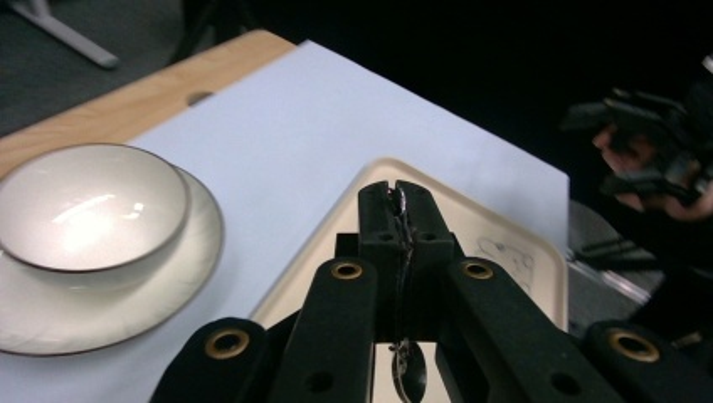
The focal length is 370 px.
Q1. How far is the surface at 9,214 from where the picture was taken?
A1. ~233 mm

Q2. How far from the camera would you say the surface at 345,323 is?
A2. ~60 mm

Q3. How far back from the lens is the surface at 24,79?
A3. ~1233 mm

Q4. Could you estimate how far the surface at 634,135 is from the camera?
A4. ~369 mm

Q5. Has the surface at 441,121 got more than 1000 mm of space between it and the camera?
A5. nope

Q6. What's the distance from my viewpoint to the surface at 639,136?
A6. ~367 mm

Q7. What's the depth of the surface at 617,118 in this frame?
A7. ~358 mm

